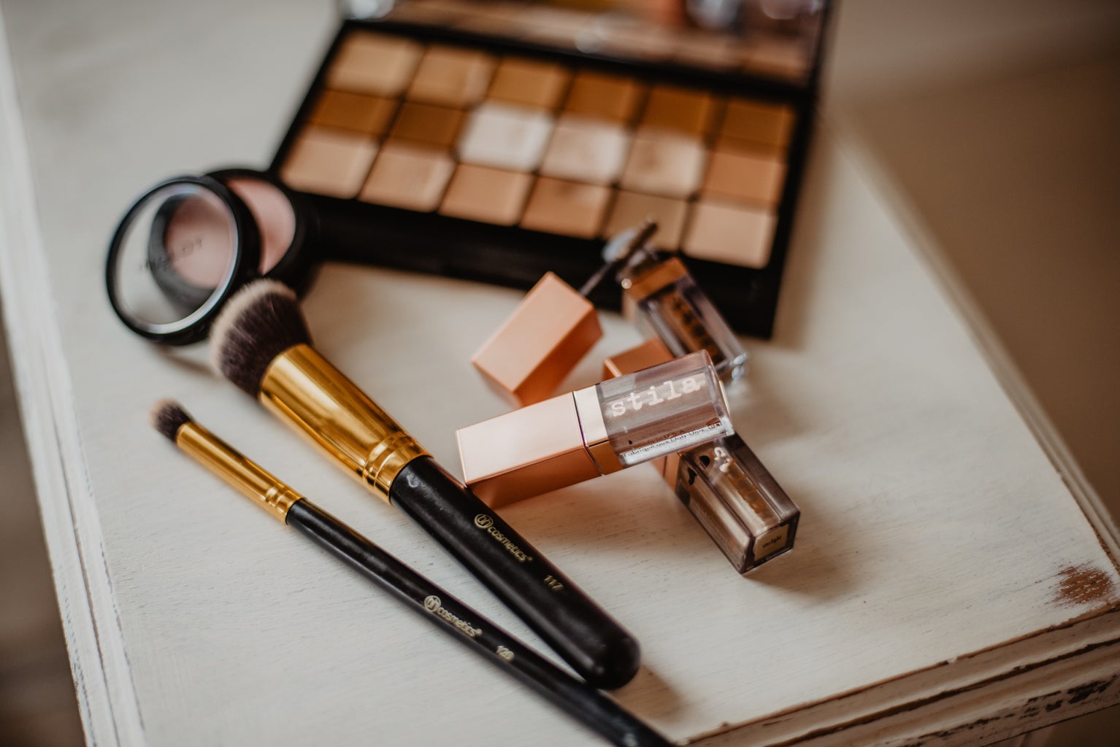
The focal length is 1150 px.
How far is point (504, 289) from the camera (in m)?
0.38
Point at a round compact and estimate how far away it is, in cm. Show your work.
Pixel: (204, 249)
Endpoints: (110, 296), (305, 203)
Span in pixels = √((305 − 110)² + (296 − 203)²) = 216 px
True span ≈ 7.0 cm
Distance from the camera = focal length × true span / span in pixels = 1150 × 7.0 / 216 = 37.3 cm
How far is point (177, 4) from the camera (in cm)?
47.3
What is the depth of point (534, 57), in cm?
42.6
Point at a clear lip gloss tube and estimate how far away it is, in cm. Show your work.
Pixel: (593, 430)
Endpoints: (463, 471), (721, 390)
Span in pixels = √((721 − 463)² + (471 − 390)²) = 270 px
True span ≈ 7.3 cm
Distance from the camera = focal length × true span / span in pixels = 1150 × 7.3 / 270 = 31.1 cm
